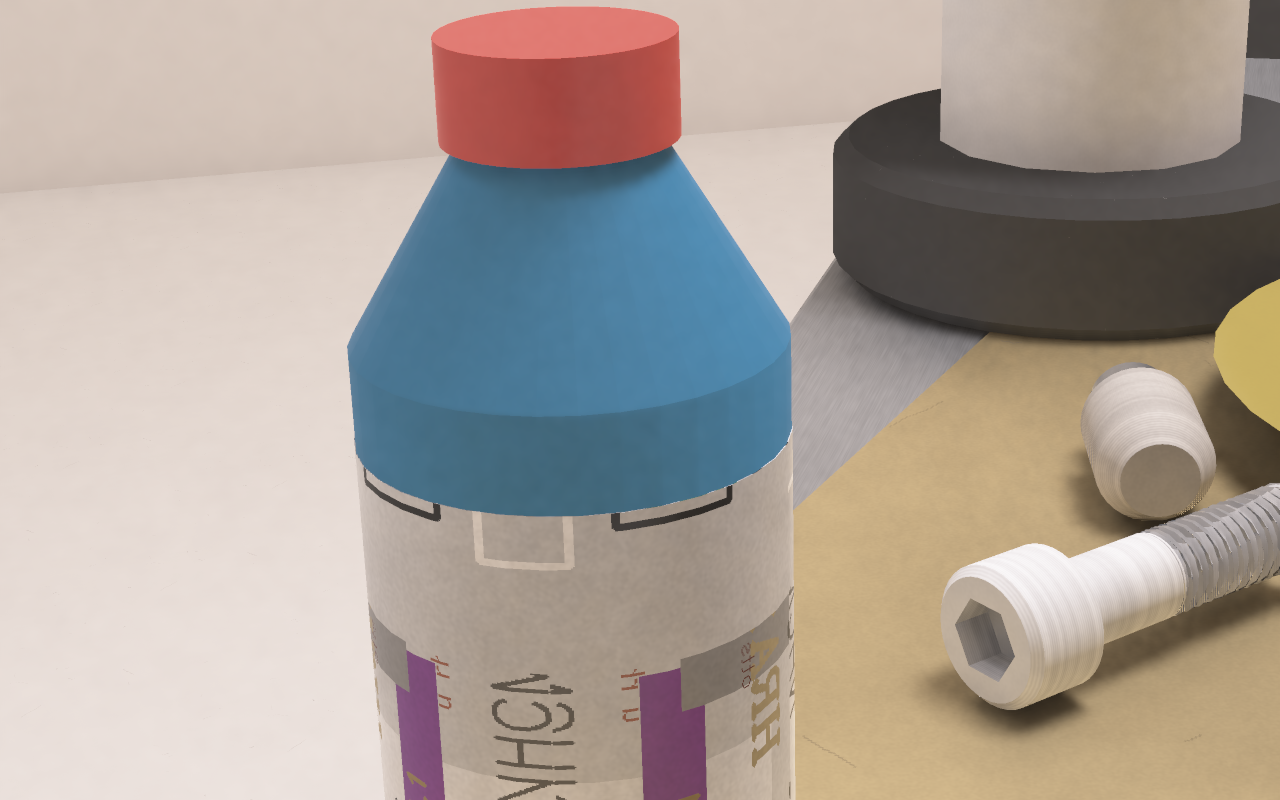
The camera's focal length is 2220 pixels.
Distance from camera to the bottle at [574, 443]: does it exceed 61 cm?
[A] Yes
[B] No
B
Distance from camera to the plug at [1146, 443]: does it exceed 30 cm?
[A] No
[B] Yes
B
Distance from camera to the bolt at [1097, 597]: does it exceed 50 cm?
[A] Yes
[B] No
B
